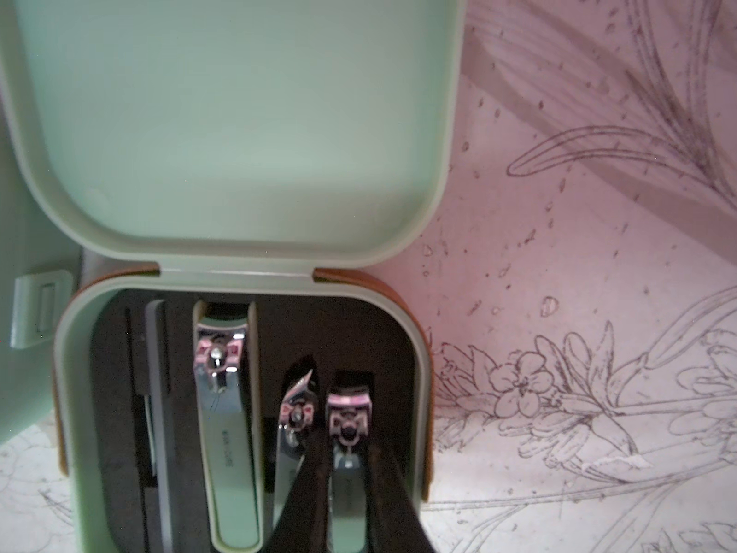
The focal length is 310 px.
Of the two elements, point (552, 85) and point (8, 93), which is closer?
point (8, 93)

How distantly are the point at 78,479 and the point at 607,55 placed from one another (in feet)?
0.651

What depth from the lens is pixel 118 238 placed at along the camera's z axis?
8.1cm

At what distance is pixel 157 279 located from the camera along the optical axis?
0.081 m

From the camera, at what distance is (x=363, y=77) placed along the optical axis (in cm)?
7.9

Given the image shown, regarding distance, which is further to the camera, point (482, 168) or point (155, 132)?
point (482, 168)

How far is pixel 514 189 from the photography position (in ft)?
0.327

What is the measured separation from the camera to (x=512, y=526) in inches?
4.68

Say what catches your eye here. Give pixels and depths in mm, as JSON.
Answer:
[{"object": "open case", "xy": [72, 382], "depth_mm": 86}, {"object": "small clipper", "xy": [347, 422], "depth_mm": 86}]

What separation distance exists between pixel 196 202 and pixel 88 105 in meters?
0.036

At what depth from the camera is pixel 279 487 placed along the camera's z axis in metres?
0.097

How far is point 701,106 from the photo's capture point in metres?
0.098

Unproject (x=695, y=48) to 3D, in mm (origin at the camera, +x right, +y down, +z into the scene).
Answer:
(94, -61, 95)

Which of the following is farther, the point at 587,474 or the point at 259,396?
the point at 587,474

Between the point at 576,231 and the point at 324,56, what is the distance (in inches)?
3.51

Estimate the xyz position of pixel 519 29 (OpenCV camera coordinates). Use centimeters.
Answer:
(4.4, -6.7, 9.2)

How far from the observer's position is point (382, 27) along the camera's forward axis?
77 mm

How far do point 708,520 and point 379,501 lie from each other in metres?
0.133
